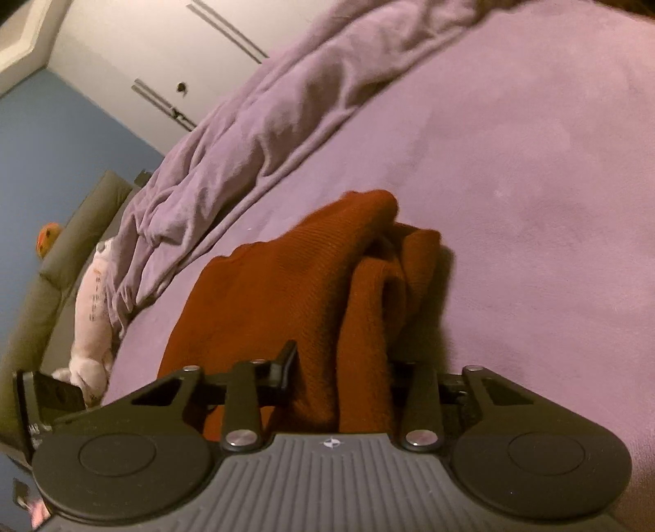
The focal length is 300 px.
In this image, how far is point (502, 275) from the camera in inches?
5.52

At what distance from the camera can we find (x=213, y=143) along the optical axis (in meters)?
0.755

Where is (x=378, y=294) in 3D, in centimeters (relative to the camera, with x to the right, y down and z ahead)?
(1.7, 0.7, 11.1)

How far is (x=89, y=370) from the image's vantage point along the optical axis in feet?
2.457

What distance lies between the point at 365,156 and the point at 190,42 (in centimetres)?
216.7

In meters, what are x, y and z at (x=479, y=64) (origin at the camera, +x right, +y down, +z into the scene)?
(0.156, -0.225, 0.236)

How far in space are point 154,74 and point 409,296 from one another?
2.575 m

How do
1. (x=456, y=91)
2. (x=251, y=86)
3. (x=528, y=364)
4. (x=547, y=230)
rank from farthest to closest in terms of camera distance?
1. (x=251, y=86)
2. (x=456, y=91)
3. (x=547, y=230)
4. (x=528, y=364)

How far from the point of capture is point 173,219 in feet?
1.943

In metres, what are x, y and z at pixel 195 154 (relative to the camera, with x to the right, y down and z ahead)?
(-0.417, -0.372, 0.803)

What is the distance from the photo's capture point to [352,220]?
0.420ft

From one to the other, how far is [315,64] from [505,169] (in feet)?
1.183

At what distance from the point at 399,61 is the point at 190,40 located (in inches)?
80.76

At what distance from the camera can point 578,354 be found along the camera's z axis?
0.094 metres

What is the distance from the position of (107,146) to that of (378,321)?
8.994 ft

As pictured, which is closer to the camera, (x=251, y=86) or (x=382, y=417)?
(x=382, y=417)

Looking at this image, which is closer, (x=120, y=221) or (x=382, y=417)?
(x=382, y=417)

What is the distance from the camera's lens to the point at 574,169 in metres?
0.128

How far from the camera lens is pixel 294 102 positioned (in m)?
0.411

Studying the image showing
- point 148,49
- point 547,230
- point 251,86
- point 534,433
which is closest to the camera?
point 534,433

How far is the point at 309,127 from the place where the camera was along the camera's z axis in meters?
0.432

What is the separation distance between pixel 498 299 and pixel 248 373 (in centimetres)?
12.1

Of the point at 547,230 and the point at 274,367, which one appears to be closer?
the point at 274,367
